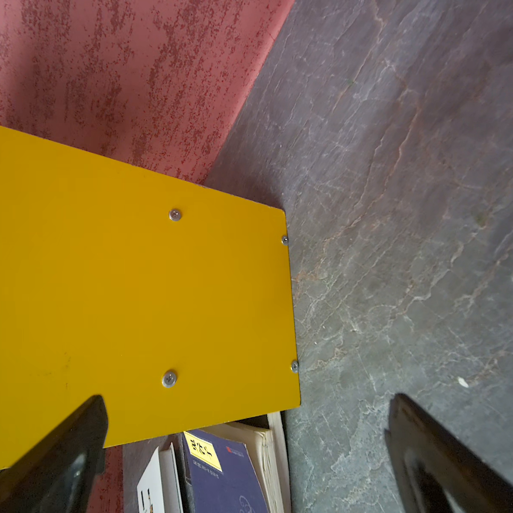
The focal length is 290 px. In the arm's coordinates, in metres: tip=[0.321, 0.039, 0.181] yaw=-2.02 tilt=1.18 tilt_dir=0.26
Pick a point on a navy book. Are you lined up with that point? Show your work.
Navy book: pixel (226, 490)
Where the gripper would land if it went straight down: (466, 380)
Gap right in the picture ≈ -0.237 m
Gap up in the picture ≈ -0.120 m
Picture right, in the arm's axes = (cos(yaw), sin(yaw)) = (cos(-2.02), sin(-2.02)) = (-0.434, -0.901)
Picture up, in the arm's axes = (-sin(yaw), cos(yaw)) = (0.901, -0.434)
Move = gap right × picture right + gap up × picture up = -0.237 × (-0.434, -0.901) + (-0.120) × (0.901, -0.434) = (-0.005, 0.266) m
Goal = tip + move = (0.321, 0.039) + (-0.005, 0.266) = (0.316, 0.305) m
Length of the move = √((-0.005)² + 0.266²) = 0.266 m
Lined up (within 0.02 m)? 0.266 ≥ 0.02, so no
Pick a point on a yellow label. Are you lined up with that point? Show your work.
Yellow label: pixel (201, 449)
Where the gripper would land if it went straight down: (466, 380)
Gap right in the picture ≈ -0.283 m
Gap up in the picture ≈ -0.092 m
Picture right, in the arm's axes = (cos(yaw), sin(yaw)) = (cos(-2.02), sin(-2.02)) = (-0.434, -0.901)
Picture up, in the arm's axes = (-sin(yaw), cos(yaw)) = (0.901, -0.434)
Move = gap right × picture right + gap up × picture up = -0.283 × (-0.434, -0.901) + (-0.092) × (0.901, -0.434) = (0.040, 0.295) m
Goal = tip + move = (0.321, 0.039) + (0.040, 0.295) = (0.361, 0.334) m
Length of the move = √(0.040² + 0.295²) = 0.298 m
Lined up (within 0.02 m)? 0.298 ≥ 0.02, so no
